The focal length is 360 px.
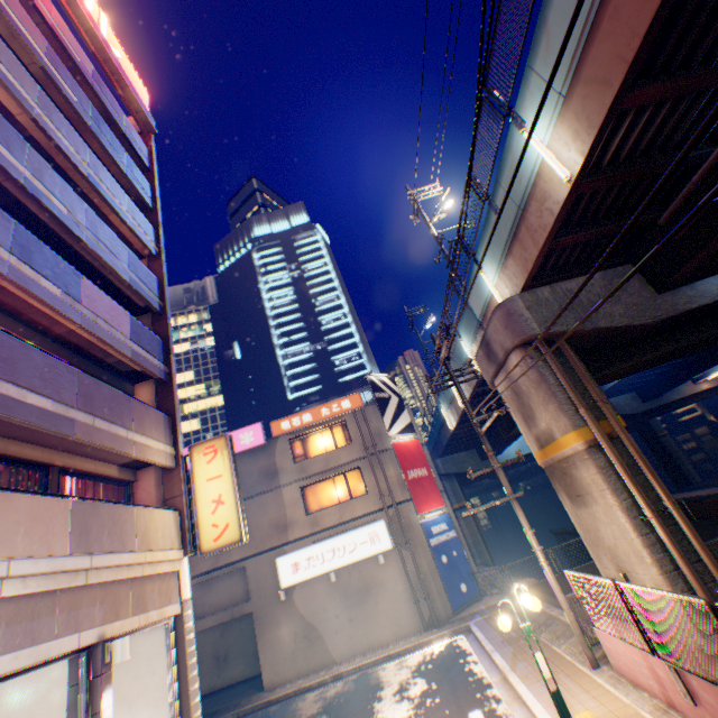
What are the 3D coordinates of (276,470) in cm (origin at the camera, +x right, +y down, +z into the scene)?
(-492, 666, 2142)

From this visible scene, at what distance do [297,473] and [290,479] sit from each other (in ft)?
1.79

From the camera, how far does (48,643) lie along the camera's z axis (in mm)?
6238

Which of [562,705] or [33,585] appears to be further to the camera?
[562,705]

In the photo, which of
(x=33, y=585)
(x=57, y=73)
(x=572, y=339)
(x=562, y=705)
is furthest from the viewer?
(x=57, y=73)

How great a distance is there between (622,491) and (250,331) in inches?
2246

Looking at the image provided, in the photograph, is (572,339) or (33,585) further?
(572,339)

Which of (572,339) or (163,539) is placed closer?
(163,539)

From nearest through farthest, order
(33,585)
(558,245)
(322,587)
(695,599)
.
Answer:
(695,599) < (33,585) < (558,245) < (322,587)

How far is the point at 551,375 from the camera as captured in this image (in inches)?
403

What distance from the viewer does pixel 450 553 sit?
1980 cm

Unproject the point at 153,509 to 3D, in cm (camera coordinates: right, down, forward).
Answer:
(-562, 412, 980)

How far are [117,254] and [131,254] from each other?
43.0 inches

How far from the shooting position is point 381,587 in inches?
719

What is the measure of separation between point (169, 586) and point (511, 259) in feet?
44.1

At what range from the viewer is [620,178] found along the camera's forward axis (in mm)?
7883

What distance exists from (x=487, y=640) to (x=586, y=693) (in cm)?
595

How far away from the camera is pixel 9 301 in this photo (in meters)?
8.79

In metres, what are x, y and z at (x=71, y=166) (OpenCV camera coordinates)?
(-9.76, -6.53, 12.18)

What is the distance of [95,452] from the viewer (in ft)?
32.4

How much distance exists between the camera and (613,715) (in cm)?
691

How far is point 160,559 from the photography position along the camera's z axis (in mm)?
9461

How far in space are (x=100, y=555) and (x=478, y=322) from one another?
1387 centimetres
